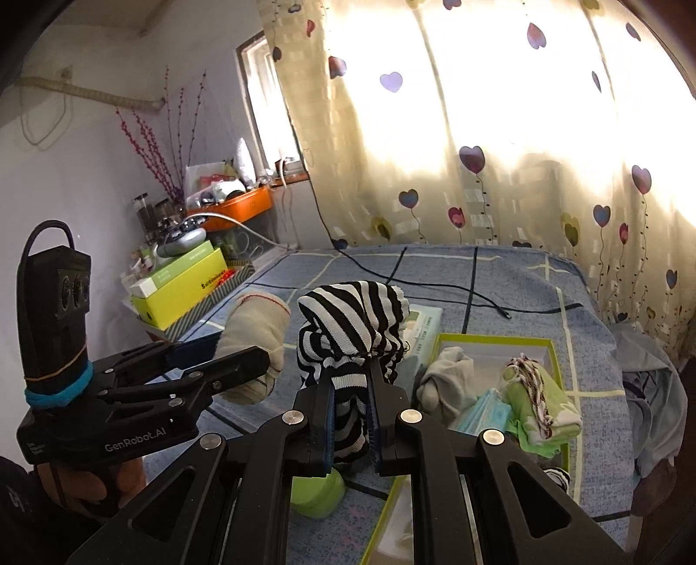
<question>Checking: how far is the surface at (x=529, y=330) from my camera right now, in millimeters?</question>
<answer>~320 mm</answer>
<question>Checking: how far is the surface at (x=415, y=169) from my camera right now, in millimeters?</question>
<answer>~527 mm</answer>
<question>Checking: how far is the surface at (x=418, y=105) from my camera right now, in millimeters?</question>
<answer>~452 mm</answer>
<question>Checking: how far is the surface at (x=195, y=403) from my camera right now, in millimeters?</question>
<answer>~102 mm</answer>
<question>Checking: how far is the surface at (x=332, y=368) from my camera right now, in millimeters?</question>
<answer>~105 mm</answer>
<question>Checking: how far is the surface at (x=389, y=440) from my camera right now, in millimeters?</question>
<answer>~70 mm</answer>
